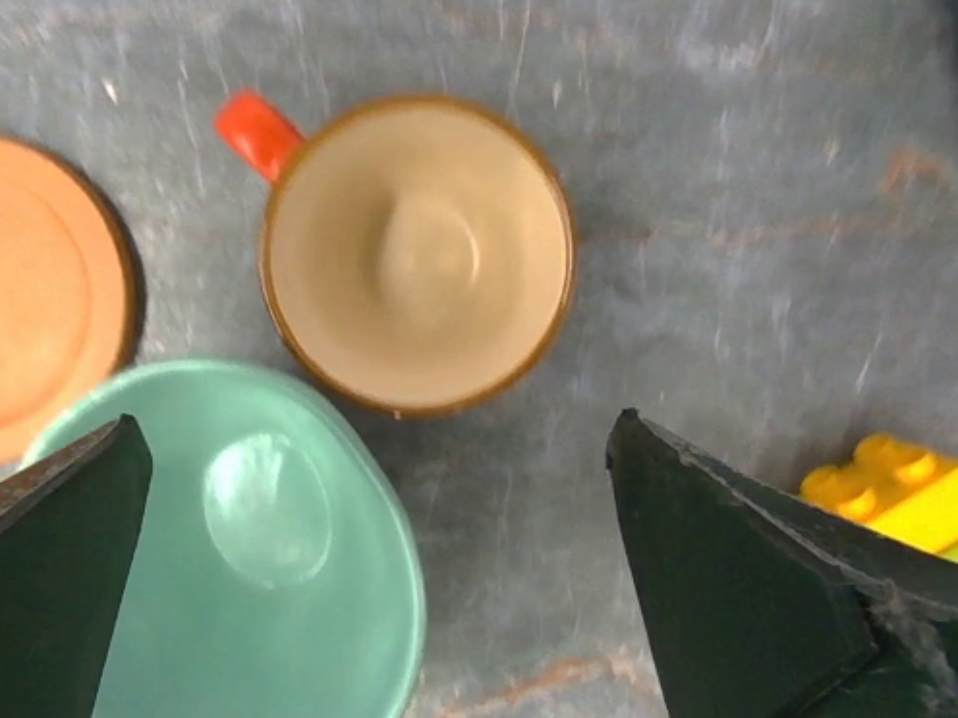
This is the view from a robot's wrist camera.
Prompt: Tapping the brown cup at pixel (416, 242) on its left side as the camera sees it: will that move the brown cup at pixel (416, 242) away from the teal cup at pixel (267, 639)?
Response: yes

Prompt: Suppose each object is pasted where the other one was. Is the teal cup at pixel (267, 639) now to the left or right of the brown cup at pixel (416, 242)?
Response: right

